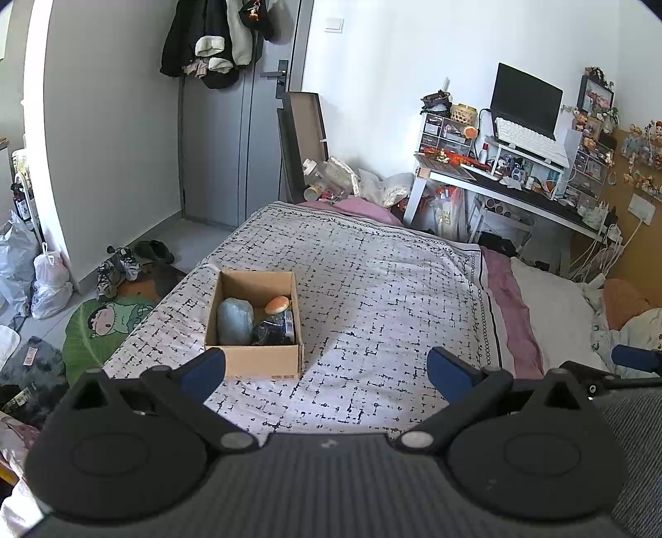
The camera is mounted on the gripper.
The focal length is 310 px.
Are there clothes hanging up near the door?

Yes, several are hanging there.

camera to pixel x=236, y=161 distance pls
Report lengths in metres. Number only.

1.627

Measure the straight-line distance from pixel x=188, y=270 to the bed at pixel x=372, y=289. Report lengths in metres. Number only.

1.108

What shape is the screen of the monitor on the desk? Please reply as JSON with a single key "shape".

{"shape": "rectangular"}

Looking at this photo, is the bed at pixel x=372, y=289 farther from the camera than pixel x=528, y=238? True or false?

False

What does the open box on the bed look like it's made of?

It looks like it's made of brown cardboard.

